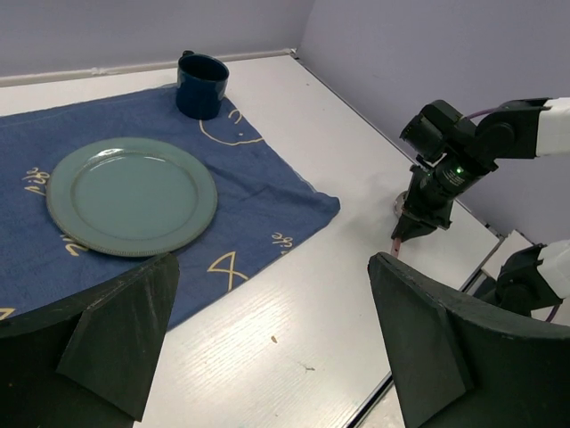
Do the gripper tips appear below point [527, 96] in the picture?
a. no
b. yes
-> b
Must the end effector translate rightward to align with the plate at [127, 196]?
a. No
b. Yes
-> a
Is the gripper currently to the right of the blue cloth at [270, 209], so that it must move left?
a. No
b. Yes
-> b
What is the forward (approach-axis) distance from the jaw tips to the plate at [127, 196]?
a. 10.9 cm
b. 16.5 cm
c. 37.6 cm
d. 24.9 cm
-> d
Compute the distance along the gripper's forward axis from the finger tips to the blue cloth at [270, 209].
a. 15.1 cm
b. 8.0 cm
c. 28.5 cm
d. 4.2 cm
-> c
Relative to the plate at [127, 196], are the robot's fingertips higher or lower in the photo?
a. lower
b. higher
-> a
